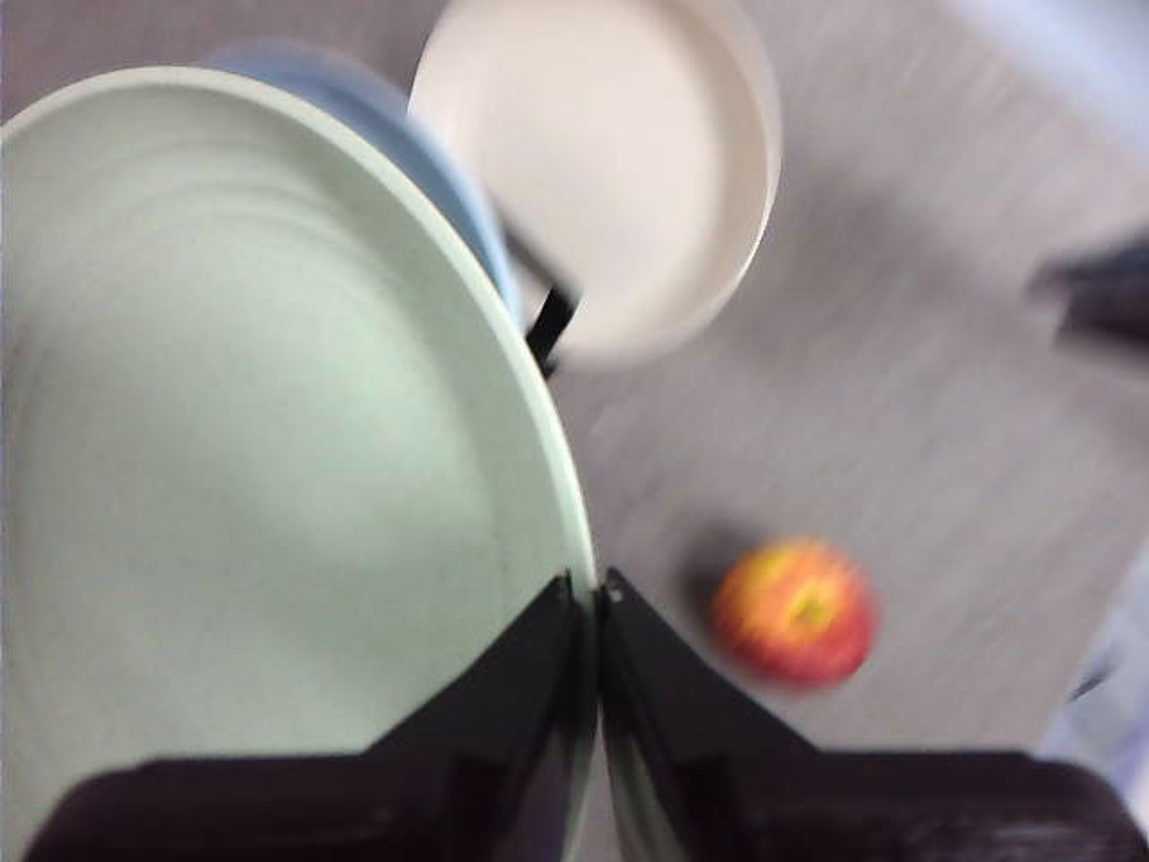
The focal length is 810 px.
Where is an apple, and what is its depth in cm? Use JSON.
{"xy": [792, 609], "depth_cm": 37.8}
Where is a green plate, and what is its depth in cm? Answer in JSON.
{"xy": [293, 485], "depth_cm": 16.5}
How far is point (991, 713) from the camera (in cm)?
44.8
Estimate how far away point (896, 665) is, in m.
0.445
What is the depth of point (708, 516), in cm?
45.6
